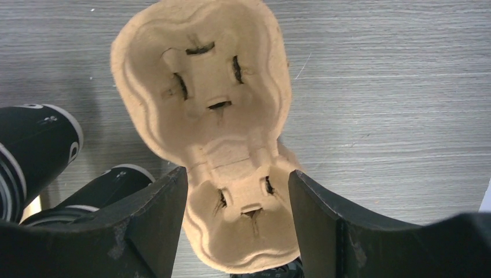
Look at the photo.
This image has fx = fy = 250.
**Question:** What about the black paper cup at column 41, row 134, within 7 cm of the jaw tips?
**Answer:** no

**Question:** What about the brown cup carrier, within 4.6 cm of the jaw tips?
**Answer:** no

